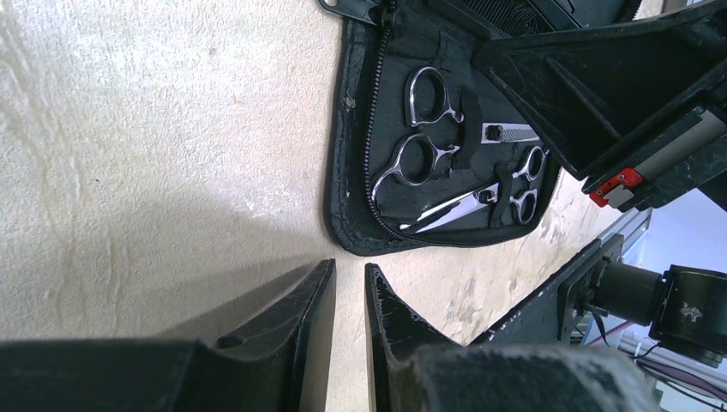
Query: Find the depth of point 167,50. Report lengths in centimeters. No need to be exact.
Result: 10 centimeters.
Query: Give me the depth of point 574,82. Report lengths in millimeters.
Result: 157 millimeters.
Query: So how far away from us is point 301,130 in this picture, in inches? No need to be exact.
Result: 5 inches.
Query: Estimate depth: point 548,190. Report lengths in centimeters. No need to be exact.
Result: 28 centimeters.
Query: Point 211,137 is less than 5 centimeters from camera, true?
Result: No.
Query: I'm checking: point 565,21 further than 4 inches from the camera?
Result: Yes.
